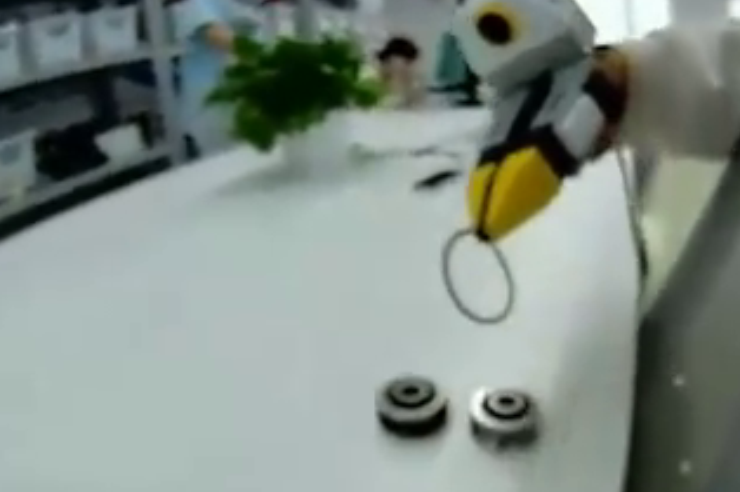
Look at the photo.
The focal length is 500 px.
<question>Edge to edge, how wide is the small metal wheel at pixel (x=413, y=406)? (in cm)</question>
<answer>4.0</answer>
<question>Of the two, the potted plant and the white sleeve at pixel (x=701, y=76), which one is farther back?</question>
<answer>potted plant</answer>
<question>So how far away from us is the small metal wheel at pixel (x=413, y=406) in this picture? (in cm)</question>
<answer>29.0</answer>
